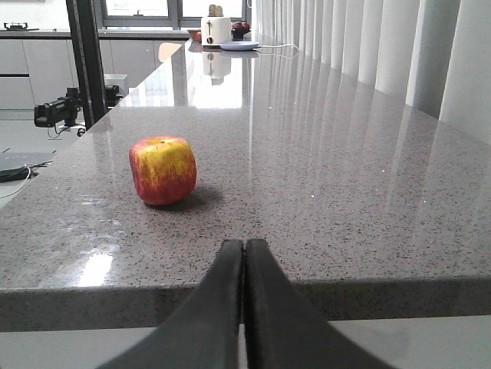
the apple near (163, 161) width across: 6.4 cm.
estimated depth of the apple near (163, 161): 37.5 cm.
